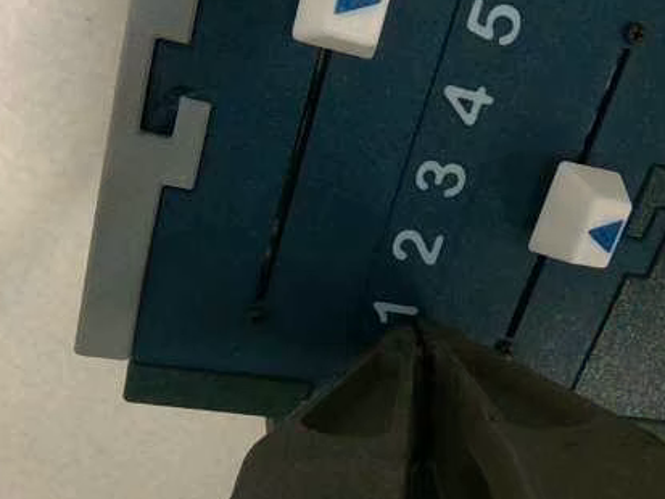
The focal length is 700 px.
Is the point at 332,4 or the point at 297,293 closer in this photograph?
the point at 332,4

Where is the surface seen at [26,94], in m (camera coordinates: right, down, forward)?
(-0.086, -0.044, 0.199)

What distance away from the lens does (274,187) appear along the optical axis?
128 millimetres

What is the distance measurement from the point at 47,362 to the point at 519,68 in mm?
184

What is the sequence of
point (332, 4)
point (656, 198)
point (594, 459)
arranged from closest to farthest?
point (594, 459) → point (332, 4) → point (656, 198)

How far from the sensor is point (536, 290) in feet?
0.489

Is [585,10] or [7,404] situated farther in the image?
[7,404]

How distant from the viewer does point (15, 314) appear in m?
0.228

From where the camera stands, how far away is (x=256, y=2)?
11.3cm

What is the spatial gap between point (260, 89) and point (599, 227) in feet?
0.217

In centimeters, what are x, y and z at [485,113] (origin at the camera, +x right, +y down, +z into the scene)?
(2.9, -2.5, 12.8)

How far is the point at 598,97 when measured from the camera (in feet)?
0.431

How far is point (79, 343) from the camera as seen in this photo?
0.442 ft

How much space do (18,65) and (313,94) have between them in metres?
0.114

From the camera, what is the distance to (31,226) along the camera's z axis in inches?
8.51

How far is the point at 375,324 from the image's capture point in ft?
0.475

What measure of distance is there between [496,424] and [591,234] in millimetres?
53

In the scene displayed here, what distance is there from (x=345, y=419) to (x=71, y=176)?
0.492 feet

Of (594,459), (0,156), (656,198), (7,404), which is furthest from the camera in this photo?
(7,404)

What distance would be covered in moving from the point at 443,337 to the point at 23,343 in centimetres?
16.2

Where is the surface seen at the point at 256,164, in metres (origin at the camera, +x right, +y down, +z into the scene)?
(-0.013, -0.015, 0.125)

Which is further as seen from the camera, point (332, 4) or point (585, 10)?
point (585, 10)

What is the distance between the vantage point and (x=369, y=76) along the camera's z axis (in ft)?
0.400
